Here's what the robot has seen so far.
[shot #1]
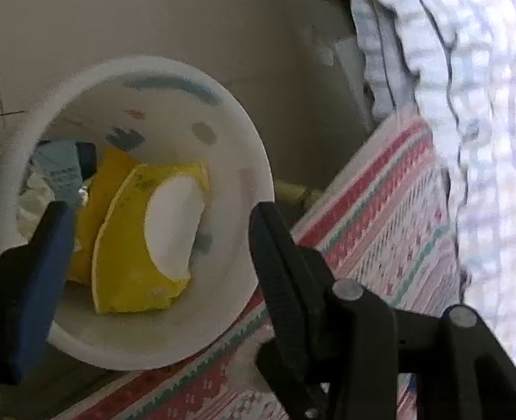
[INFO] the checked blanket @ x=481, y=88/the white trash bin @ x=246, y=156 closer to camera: the white trash bin
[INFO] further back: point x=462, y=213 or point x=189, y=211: point x=462, y=213
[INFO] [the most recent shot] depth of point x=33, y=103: 44 centimeters
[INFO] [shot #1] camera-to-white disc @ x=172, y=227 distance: 28 centimeters
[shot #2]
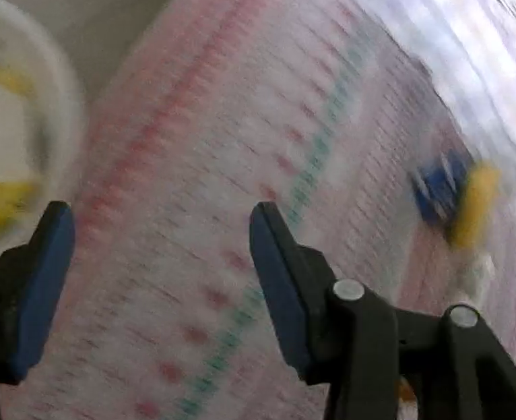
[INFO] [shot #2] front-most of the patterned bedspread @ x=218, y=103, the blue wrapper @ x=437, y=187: the patterned bedspread
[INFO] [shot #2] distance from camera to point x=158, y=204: 25 centimeters
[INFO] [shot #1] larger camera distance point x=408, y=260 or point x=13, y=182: point x=408, y=260
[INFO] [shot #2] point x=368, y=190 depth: 37 centimeters
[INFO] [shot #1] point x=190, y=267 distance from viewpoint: 31 centimeters
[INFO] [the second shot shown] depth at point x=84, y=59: 54 centimeters
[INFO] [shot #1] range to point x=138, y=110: 29 centimeters
